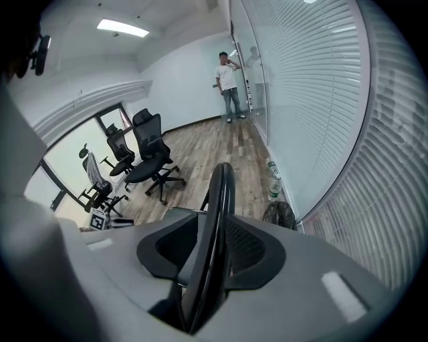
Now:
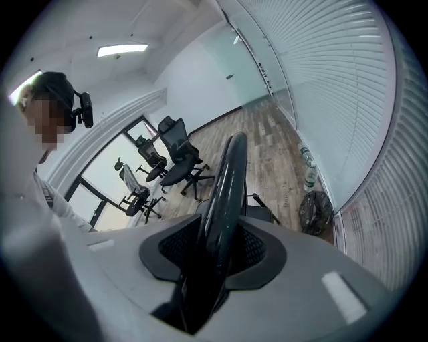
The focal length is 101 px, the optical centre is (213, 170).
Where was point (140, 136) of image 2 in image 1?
[112, 125]
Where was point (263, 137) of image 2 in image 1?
[235, 148]
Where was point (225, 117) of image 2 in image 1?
[202, 123]
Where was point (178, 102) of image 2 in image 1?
[159, 98]
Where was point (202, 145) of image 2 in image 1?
[175, 146]
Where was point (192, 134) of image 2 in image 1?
[167, 133]
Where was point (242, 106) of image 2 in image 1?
[221, 116]
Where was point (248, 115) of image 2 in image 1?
[225, 126]
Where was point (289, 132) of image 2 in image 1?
[260, 147]
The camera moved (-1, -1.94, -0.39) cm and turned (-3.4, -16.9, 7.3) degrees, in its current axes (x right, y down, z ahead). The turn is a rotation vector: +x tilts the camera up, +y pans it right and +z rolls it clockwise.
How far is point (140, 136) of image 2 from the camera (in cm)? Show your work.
Same point in image 1: (112, 125)
Lens distortion: too large to triangulate
Estimated depth ≈ 178.1 cm
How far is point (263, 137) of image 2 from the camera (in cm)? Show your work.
Same point in image 1: (235, 148)
Lens distortion: small
With the camera's turn undone = (235, 148) rotated by (3.4, 16.9, -7.3) degrees = (266, 134)
Parallax in x = 266 - 263 = 3 px, too small to triangulate
Estimated depth ≈ 141.8 cm
